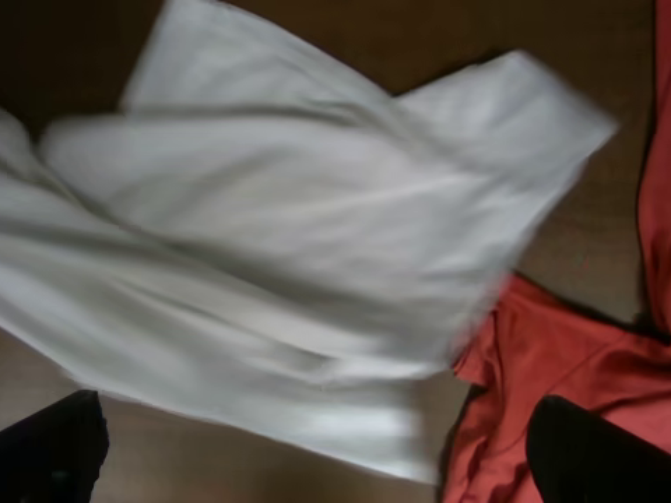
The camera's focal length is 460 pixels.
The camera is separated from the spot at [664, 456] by 7 cm.
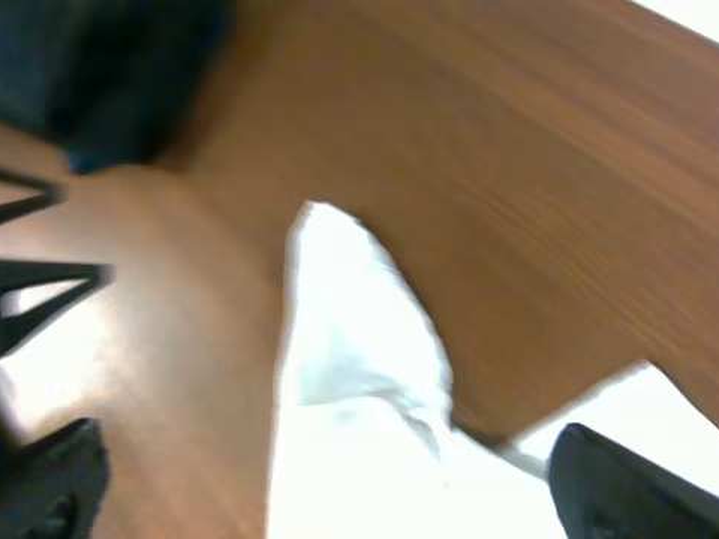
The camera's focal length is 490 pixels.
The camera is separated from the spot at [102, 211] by 55 cm.
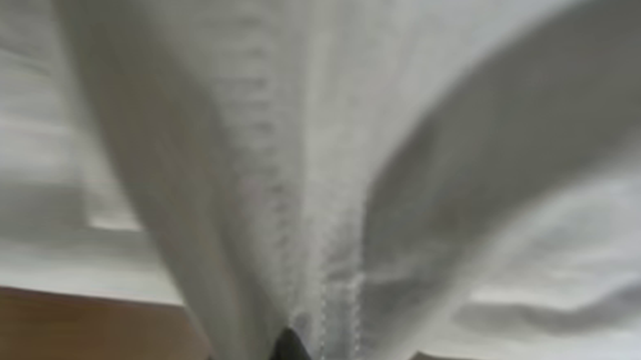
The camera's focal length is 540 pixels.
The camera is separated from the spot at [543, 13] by 11 cm.
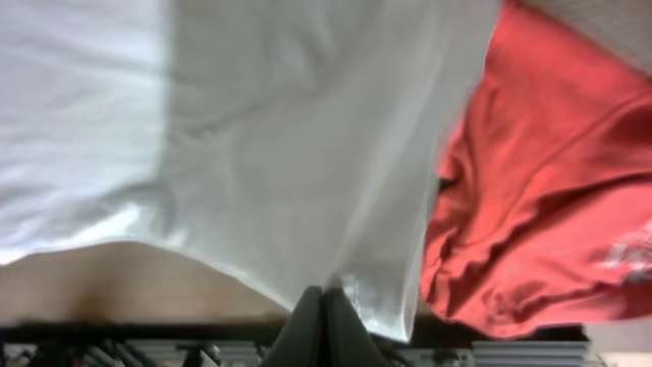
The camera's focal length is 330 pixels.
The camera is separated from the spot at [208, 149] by 26 cm.
